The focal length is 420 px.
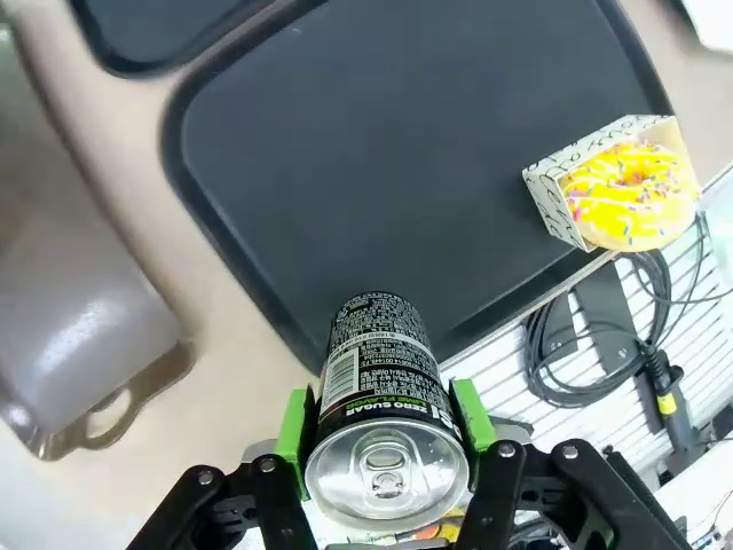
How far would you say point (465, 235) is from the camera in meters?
0.277

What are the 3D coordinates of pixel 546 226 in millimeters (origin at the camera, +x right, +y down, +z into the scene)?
(128, -39, 275)

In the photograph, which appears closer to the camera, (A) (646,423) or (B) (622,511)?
(B) (622,511)

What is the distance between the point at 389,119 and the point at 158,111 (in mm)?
160

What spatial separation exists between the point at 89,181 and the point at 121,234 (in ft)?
0.164

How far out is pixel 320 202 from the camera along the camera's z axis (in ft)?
0.880

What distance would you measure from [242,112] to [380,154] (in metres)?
0.096

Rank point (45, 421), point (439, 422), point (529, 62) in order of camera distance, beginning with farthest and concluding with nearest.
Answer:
point (45, 421) > point (529, 62) > point (439, 422)

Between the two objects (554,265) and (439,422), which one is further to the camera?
(554,265)

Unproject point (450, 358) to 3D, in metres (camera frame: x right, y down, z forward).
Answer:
(0.062, 0.057, 0.299)

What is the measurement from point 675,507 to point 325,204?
84.0 centimetres

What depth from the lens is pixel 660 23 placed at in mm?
227

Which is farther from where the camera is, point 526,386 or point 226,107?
point 526,386

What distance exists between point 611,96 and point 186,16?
0.308 meters

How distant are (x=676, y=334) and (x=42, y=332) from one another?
2.510 ft

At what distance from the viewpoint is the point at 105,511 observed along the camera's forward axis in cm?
37.0

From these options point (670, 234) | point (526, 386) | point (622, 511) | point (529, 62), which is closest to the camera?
point (622, 511)

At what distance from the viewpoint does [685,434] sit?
492 mm

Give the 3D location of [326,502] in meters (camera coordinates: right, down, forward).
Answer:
(-0.011, 0.065, 0.109)

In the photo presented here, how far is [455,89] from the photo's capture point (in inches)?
9.75

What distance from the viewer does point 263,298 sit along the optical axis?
0.930 ft

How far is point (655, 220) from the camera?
0.605 feet

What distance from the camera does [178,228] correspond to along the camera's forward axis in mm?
273
